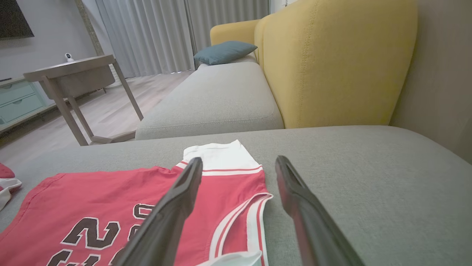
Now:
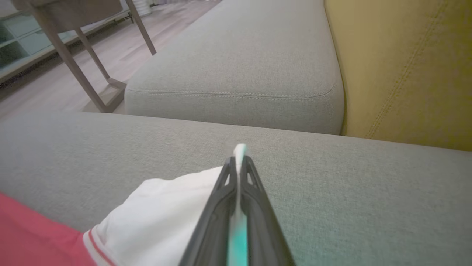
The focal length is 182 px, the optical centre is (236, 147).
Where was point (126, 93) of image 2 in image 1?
[138, 131]
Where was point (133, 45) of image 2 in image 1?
[110, 110]
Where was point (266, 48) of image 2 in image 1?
[232, 96]
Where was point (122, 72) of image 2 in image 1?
[104, 131]
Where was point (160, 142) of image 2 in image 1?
[186, 140]
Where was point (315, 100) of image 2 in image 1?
[265, 119]
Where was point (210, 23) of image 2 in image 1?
[190, 87]
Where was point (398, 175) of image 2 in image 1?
[301, 132]
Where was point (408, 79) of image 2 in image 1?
[302, 99]
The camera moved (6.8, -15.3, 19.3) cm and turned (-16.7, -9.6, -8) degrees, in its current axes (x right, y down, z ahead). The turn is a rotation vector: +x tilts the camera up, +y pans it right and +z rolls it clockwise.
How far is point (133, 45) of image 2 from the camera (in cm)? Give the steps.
Same point in image 1: (110, 110)
Lens distortion: small
Without the rotation = (110, 110) rotated by (16.7, 9.6, 8) degrees = (149, 40)
Shift in x = 149 − 133 = 16 px
Pixels from centre = 149 − 236 = -87 px
Depth = (focal length × move right − pixels from centre × move ahead) / shift = (182 × 6.8 − (-87) × 19.3) / 16 = (1237.6 − (-1679.1)) / 16 = 2916.7 / 16 = 182.3 cm
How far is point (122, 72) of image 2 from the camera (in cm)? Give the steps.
Same point in image 1: (104, 131)
Lens distortion: small
Without the rotation = (104, 131) rotated by (16.7, 9.6, 8) degrees = (144, 63)
Shift in x = 144 − 122 = 22 px
Pixels from centre = 144 − 236 = -92 px
Depth = (focal length × move right − pixels from centre × move ahead) / shift = (182 × 6.8 − (-92) × 19.3) / 22 = (1237.6 − (-1775.6)) / 22 = 3013.2 / 22 = 137.0 cm
